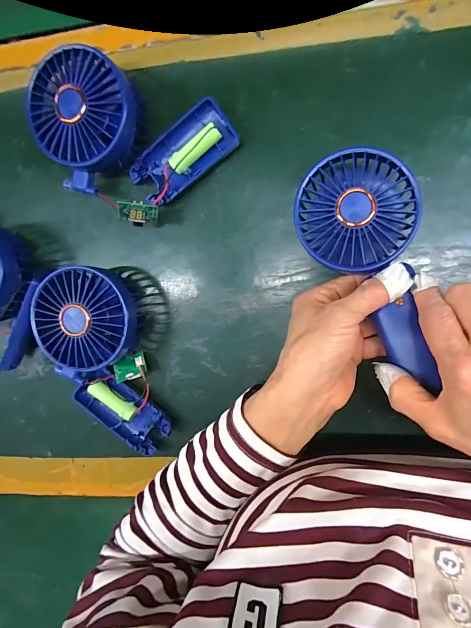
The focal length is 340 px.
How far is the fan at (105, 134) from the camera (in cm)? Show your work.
Endpoints: (37, 64), (235, 150)
Actual size ~ 17.6 cm
Apparent size = sqrt((235 - 37)**2 + (150 - 64)**2) = 216 px
Distance = focal length * actual size / apparent size = 340 * 17.6 / 216 = 27.7 cm
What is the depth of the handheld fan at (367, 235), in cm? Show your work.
Endpoints: (374, 148), (398, 367)
Actual size ~ 15.7 cm
Apparent size = sqrt((398 - 374)**2 + (367 - 148)**2) = 220 px
Distance = focal length * actual size / apparent size = 340 * 15.7 / 220 = 24.3 cm
